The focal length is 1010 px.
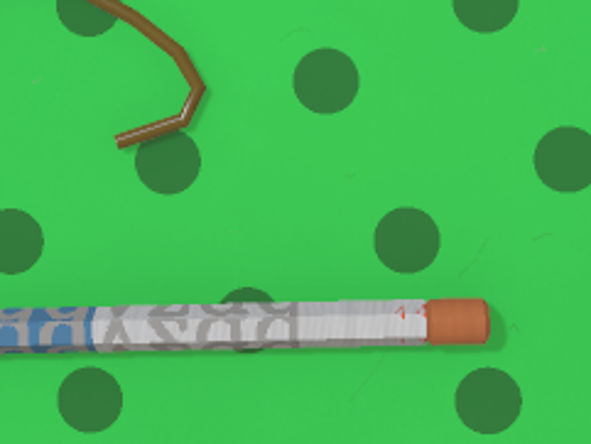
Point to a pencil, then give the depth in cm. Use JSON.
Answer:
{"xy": [194, 327], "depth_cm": 19.2}

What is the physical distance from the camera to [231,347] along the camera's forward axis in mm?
194

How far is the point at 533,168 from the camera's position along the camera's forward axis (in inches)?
7.64

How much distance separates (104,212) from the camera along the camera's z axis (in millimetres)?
200

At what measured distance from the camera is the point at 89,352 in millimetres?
197
